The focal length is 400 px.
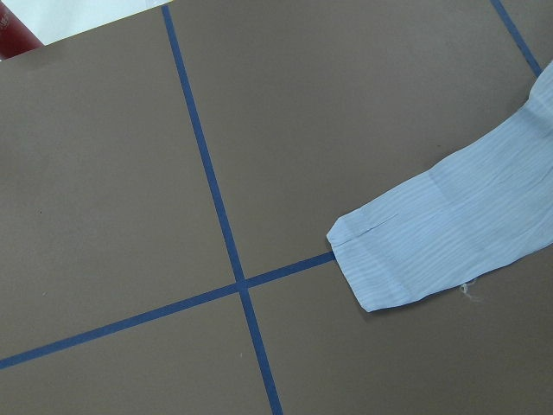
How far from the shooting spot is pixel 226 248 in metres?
0.449

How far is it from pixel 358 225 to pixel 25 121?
44.6 centimetres

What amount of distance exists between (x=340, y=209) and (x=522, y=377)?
23.9 centimetres

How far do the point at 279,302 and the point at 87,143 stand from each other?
311 mm

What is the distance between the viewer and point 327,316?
0.418 metres

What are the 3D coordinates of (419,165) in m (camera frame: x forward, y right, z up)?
(0.452, 0.160, 0.050)

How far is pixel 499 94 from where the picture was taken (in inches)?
18.32

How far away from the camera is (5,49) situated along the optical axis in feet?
1.935

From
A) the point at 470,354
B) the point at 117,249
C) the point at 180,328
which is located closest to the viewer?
the point at 470,354

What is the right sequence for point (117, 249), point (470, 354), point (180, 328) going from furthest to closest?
point (117, 249) > point (180, 328) > point (470, 354)

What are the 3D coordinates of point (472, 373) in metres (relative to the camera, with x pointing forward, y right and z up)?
(0.389, 0.189, -0.159)

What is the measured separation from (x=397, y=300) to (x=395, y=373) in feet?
0.231

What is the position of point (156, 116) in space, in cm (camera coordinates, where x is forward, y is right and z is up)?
(50.5, -15.1, 11.8)

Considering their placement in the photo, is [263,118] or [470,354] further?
[263,118]

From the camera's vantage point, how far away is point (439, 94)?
0.474 m

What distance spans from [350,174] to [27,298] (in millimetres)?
395

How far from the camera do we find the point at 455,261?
0.417m

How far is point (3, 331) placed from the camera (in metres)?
0.449

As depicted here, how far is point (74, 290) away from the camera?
45.4 centimetres

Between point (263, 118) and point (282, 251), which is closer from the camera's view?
point (282, 251)

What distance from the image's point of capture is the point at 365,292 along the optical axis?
1.368 ft

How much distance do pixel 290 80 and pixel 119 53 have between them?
0.776 ft

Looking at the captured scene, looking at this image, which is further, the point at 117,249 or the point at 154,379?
the point at 117,249
